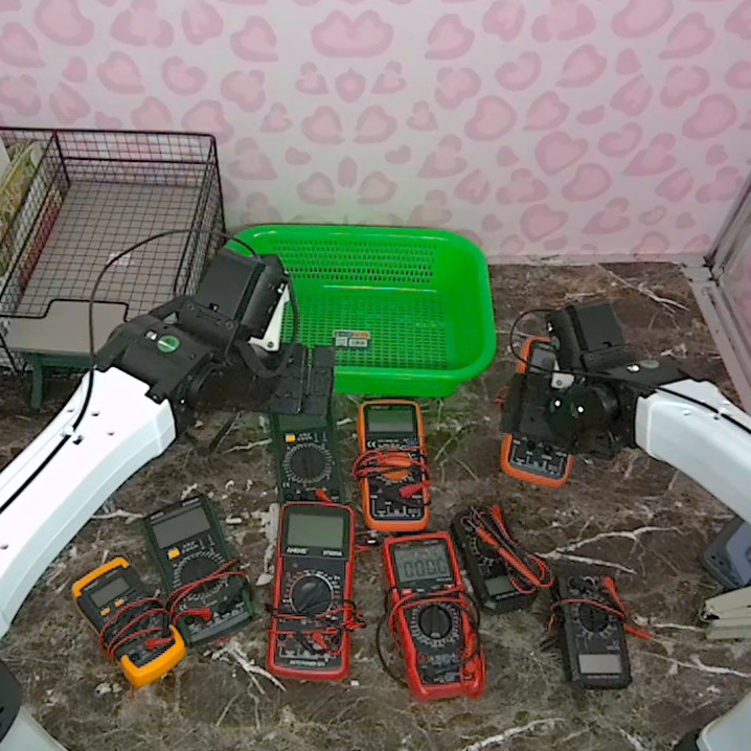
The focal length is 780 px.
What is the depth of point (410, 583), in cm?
85.5
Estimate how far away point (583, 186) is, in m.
1.165
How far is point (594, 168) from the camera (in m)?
1.139
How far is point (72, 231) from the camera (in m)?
1.121
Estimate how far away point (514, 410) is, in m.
0.859
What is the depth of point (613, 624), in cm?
83.6
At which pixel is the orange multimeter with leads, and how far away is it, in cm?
(396, 493), 93.3 cm
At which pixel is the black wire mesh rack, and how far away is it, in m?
(28, 242), 0.981 m
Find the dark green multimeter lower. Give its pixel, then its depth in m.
(200, 556), 0.900 m
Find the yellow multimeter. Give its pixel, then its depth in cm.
(132, 627), 82.9 cm
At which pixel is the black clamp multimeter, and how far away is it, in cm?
(591, 605), 83.8 cm
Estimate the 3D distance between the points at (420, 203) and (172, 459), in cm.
53.0
